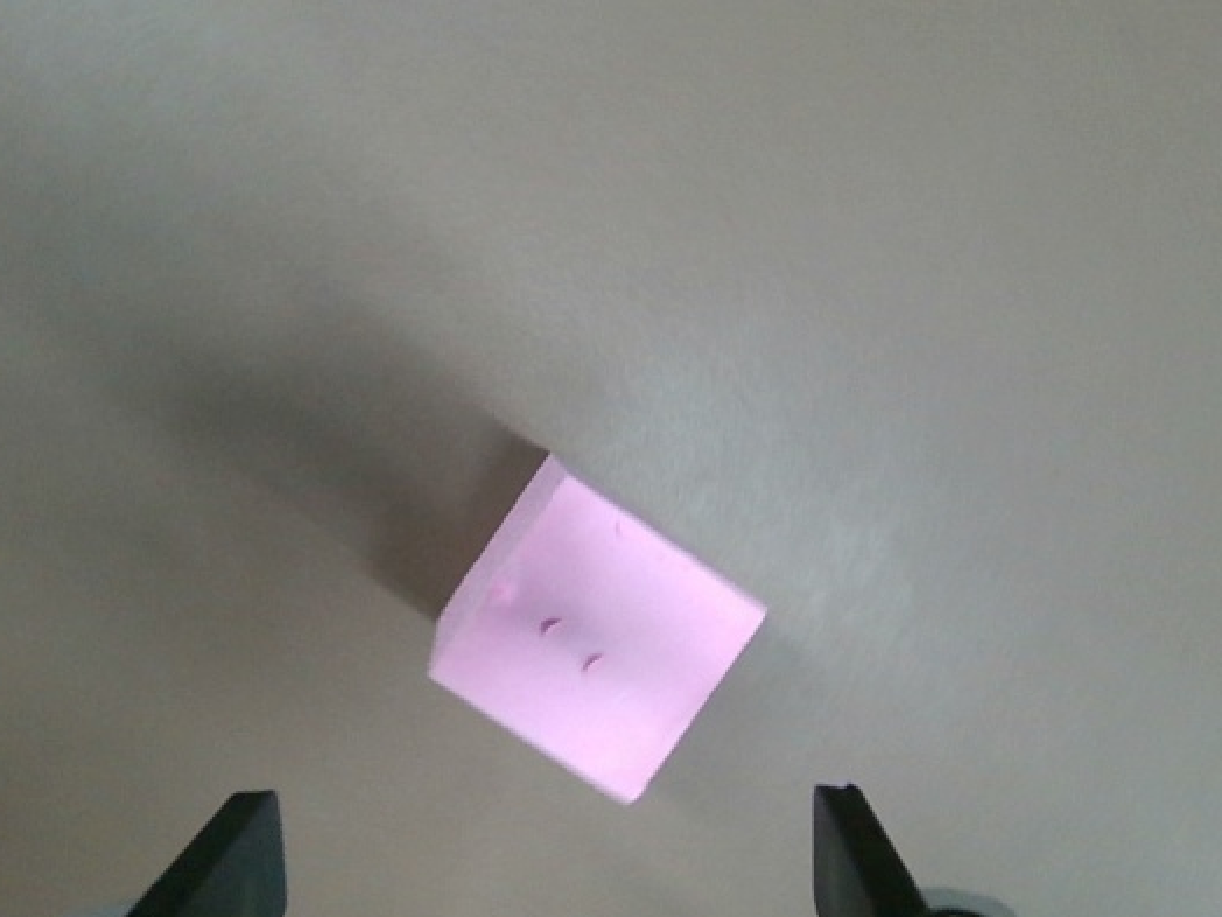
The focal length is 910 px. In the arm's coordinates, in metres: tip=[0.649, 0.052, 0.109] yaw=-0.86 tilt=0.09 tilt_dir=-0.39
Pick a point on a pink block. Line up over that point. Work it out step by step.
Pink block: pixel (591, 635)
Going straight down, the gripper lands at: (545, 698)
Error right in the picture: about 0.012 m
Error up in the picture: about 0.015 m
Picture right, in the arm's axes = (cos(yaw), sin(yaw)) = (cos(-0.86), sin(-0.86)) = (0.652, -0.758)
Picture up, in the arm's axes = (-sin(yaw), cos(yaw)) = (0.758, 0.652)
Move = error right * picture right + error up * picture up = 0.012 * (0.652, -0.758) + 0.015 * (0.758, 0.652) = (0.019, 0.001) m
New position = tip + move = (0.649, 0.052) + (0.019, 0.001) = (0.668, 0.053) m
Distance to move = sqrt(0.019^2 + 0.001^2) = 0.019 m
Lined up already (within 0.02 m)? 0.019 < 0.02, so yes
